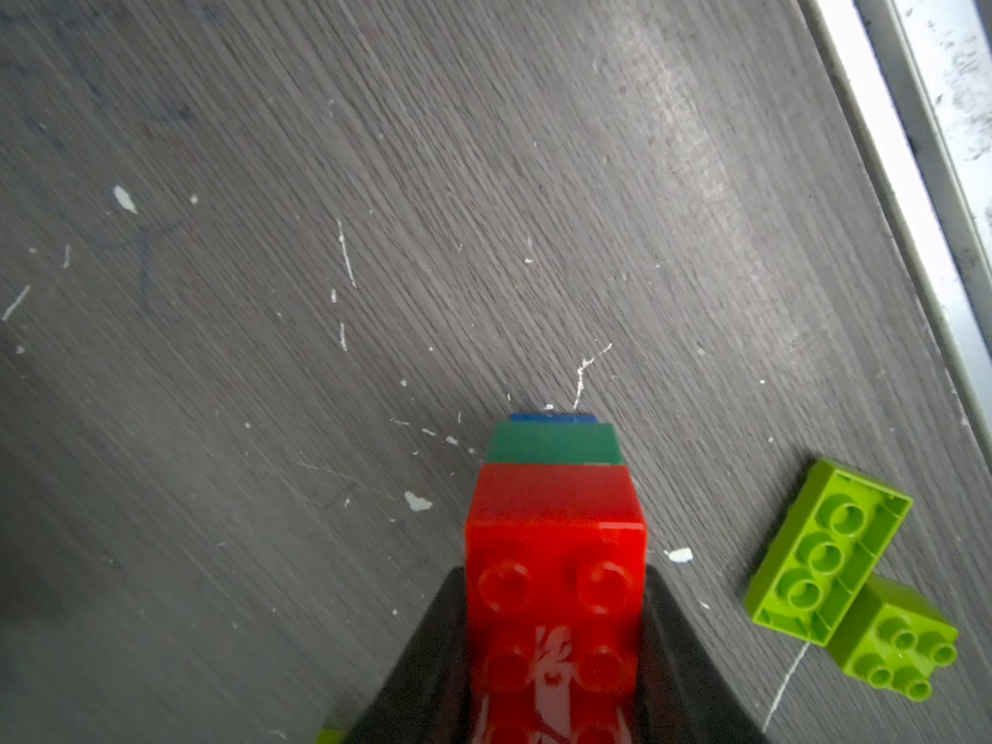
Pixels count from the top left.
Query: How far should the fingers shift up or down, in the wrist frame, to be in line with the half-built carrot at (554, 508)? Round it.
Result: up 3 cm
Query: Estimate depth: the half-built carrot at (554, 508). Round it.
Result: 7 cm
